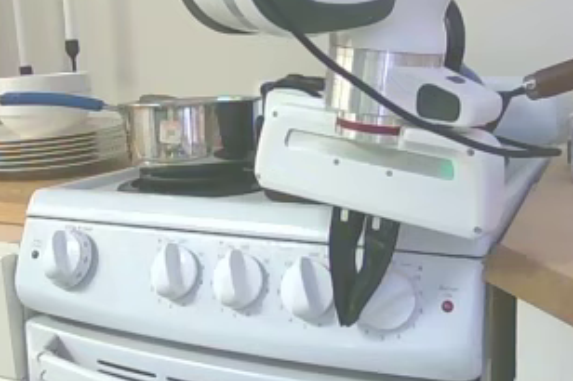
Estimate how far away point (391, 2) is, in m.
0.489
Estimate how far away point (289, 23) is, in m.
0.473
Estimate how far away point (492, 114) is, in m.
0.510
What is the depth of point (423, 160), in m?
0.530
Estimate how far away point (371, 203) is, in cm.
55.4
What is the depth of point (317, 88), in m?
0.587
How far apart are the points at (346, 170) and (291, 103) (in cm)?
7.2
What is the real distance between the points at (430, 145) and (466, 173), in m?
0.031
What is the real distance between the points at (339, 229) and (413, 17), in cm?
17.6
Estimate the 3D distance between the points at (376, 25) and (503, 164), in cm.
13.5
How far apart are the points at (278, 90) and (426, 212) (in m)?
0.163
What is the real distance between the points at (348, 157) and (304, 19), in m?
0.135
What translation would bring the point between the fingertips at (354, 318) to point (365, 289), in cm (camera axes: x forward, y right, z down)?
-2.1, 0.6, -2.8
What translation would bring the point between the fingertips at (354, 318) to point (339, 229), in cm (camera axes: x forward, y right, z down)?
-1.2, -1.3, -7.3
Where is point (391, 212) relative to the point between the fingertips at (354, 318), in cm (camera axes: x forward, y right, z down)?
-4.6, 2.2, -9.0
